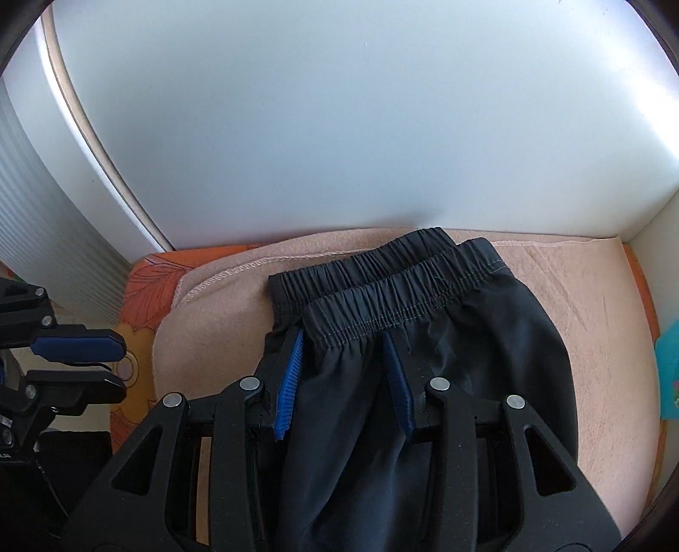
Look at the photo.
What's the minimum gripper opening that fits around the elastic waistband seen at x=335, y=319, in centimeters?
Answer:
2.1 centimeters wide.
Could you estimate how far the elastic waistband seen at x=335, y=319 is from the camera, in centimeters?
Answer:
The elastic waistband seen at x=335, y=319 sits about 10.4 centimeters away.
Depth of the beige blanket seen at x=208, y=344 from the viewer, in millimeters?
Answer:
Somewhere near 108 millimeters.
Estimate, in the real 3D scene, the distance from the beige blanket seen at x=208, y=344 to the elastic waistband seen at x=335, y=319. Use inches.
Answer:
They're about 2.4 inches apart.
